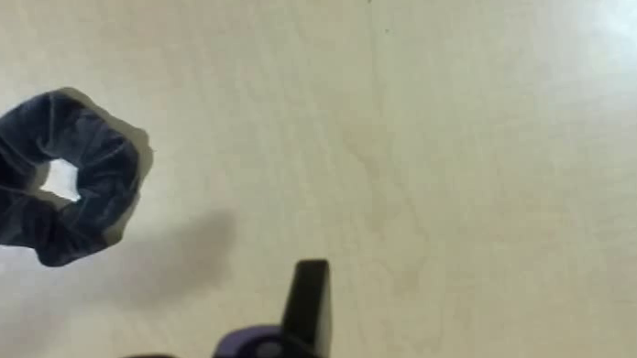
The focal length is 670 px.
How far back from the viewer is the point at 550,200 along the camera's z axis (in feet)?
1.384

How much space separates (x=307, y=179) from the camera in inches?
16.89

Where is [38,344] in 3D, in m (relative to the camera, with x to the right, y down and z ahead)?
(-0.182, 0.110, 0.459)

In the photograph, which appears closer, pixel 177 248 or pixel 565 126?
pixel 565 126

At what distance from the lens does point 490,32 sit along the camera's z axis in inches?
16.06

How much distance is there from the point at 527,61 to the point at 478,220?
0.340ft

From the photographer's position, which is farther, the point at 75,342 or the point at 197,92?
the point at 75,342

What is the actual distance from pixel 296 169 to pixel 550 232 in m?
0.169

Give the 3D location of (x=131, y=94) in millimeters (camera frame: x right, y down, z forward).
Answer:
(-112, -51, 428)

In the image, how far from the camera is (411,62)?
1.358ft

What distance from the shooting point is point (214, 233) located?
439 mm

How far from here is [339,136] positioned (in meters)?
0.423

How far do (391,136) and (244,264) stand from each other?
12.6cm

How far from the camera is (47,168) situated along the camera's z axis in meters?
0.433

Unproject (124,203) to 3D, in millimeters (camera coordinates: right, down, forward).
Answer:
(-118, 16, 429)

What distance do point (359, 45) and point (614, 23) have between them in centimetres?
15.7

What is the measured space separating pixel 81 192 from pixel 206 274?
9.0 cm

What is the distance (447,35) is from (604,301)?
0.205 metres

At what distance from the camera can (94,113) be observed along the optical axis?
425mm

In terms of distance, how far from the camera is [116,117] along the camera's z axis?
1.413ft

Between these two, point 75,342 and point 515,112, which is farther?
point 75,342
